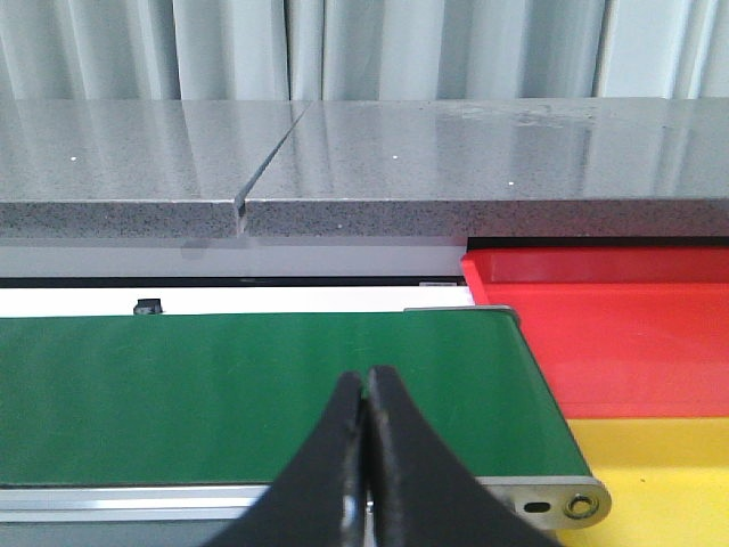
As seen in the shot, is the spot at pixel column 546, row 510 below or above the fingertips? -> below
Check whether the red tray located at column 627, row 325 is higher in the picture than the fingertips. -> yes
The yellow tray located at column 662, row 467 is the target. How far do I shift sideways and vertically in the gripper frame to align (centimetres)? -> 17.5 centimetres right, 15.9 centimetres down
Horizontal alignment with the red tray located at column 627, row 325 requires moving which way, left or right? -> right
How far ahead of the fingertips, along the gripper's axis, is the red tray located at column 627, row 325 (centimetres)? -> 33.3 centimetres
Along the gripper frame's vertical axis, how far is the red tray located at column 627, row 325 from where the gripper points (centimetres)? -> 15.1 centimetres down
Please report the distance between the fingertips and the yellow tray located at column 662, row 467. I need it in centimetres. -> 28.9 centimetres
